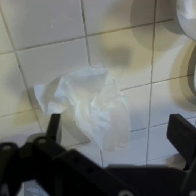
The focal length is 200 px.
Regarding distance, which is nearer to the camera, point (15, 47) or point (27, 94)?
point (15, 47)

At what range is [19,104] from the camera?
1.122 ft

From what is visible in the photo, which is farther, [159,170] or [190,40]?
[190,40]

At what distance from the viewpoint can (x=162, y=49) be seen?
1.158 feet

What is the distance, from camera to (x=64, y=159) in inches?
3.53

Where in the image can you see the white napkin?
[90,106]

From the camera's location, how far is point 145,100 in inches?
15.90

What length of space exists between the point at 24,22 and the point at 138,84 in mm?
223

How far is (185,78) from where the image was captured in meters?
0.40

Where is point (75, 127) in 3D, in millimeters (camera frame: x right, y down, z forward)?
(-45, 61, 401)

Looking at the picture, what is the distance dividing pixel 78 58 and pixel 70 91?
2.30 inches

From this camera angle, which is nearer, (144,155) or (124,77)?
(124,77)

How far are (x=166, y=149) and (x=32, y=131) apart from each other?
0.32m

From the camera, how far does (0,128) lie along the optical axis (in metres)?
0.36

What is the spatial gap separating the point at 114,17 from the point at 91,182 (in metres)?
0.28

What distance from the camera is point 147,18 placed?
0.32 m

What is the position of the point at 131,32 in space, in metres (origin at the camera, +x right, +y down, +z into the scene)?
(0.052, -0.104, 0.323)

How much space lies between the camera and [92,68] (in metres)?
0.34
